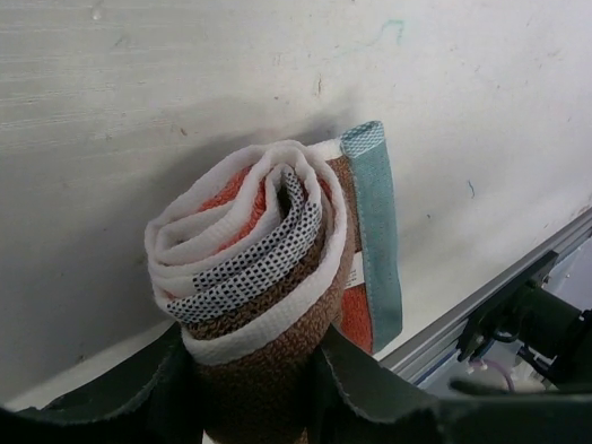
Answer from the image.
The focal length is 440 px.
Point x=245, y=336 — depth? Give it in cm.

9.9 cm

The brown towel @ x=253, y=261 — depth? Give it in cm.

10.4 cm

Point x=223, y=176 — depth? Give it in cm.

12.1 cm

